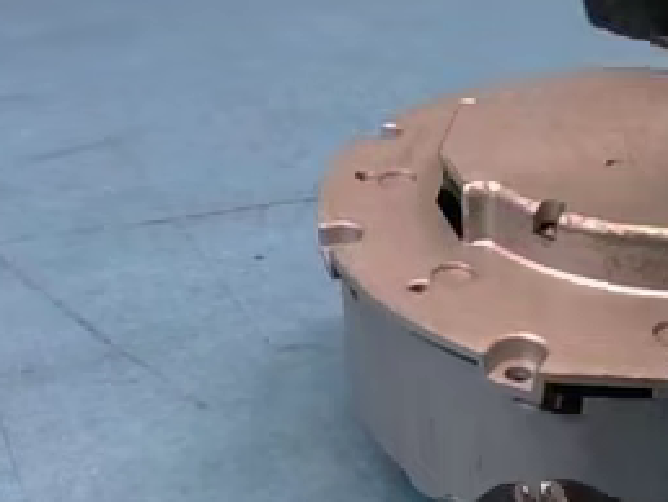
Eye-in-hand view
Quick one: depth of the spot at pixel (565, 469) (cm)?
11.6cm
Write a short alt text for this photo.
A round metal machine part with notches and holes sits on a scuffed blue surface.
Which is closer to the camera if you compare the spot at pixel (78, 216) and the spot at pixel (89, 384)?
The spot at pixel (89, 384)
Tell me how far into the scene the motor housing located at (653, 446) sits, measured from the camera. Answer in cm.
11.2cm
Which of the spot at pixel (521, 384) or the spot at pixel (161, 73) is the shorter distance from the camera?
The spot at pixel (521, 384)
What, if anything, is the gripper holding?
Nothing that can be seen
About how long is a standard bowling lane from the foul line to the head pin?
About 18 metres (60 feet)
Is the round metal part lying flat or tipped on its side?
It is lying flat, with its top face up.
